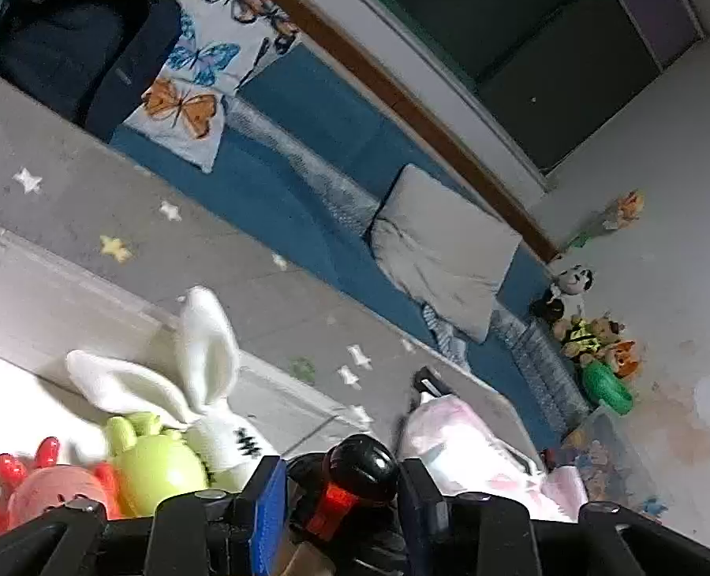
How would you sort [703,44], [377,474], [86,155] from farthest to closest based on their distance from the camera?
[703,44] → [86,155] → [377,474]

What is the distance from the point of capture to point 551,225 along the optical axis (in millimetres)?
2992

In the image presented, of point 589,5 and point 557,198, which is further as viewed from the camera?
point 557,198

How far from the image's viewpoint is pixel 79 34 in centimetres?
102.2

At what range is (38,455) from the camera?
223 mm

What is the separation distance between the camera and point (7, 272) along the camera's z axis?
0.767ft

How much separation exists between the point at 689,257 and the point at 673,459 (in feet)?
2.987

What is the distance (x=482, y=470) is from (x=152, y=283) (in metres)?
0.323

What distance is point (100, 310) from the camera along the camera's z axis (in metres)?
0.263

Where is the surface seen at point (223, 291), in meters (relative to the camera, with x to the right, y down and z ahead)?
(-0.111, 0.002, 0.488)

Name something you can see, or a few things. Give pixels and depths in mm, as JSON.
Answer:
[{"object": "green toy", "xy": [159, 470], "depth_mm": 241}, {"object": "pink-white packet", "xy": [467, 446], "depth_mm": 500}, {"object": "white plush rabbit", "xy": [199, 383], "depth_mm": 290}, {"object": "red crab toy", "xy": [57, 485], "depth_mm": 191}]

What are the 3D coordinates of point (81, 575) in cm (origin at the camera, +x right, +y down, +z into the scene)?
(-4.0, 4.1, 7.1)

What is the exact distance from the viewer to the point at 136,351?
0.280m

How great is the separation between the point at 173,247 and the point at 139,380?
21.4cm

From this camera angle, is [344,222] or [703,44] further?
[703,44]

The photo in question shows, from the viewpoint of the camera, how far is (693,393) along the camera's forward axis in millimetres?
2043

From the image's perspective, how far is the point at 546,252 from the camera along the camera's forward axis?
2894 millimetres

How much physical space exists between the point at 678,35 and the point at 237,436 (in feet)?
11.457
